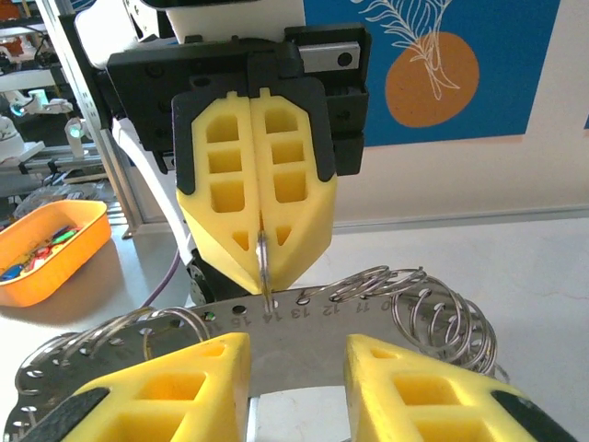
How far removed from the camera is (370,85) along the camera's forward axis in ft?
2.070

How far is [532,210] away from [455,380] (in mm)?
835

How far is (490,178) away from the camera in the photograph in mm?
734

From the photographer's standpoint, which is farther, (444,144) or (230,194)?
(444,144)

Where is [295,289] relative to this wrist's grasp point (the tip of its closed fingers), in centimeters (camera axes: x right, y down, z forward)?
(0.0, -1.3, 1.4)

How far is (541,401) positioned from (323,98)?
0.445 meters

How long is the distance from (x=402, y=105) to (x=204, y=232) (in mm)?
623

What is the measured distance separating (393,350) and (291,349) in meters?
0.044

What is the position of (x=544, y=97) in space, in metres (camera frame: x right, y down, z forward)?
(0.452, -0.222, 0.642)

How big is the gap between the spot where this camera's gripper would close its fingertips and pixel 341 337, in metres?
0.025

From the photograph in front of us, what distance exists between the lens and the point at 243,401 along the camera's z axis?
0.082m

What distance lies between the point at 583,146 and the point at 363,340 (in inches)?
32.98

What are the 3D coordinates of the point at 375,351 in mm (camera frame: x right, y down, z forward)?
(18, 29, 81)

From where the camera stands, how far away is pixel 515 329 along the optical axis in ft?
1.547

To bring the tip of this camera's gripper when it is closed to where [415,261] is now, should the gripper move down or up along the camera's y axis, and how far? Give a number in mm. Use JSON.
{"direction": "down", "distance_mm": 33}

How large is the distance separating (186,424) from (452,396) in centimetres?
4.7

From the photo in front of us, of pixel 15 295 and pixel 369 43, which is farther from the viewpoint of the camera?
pixel 15 295

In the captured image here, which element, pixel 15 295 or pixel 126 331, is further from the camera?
pixel 15 295

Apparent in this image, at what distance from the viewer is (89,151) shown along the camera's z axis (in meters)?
1.095

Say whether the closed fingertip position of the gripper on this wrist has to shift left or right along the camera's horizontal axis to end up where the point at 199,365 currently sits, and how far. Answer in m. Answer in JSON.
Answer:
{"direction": "left", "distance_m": 0.020}

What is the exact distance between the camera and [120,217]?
31.59 inches

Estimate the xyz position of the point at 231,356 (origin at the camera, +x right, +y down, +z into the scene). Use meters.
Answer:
(-0.013, 0.029, 0.076)

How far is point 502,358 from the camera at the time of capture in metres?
0.438

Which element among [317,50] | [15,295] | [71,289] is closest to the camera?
[317,50]

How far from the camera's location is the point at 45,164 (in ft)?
3.486

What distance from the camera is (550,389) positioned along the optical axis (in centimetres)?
40.3

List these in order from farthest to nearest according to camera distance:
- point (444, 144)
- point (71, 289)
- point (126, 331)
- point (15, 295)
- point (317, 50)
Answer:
point (444, 144), point (71, 289), point (15, 295), point (317, 50), point (126, 331)
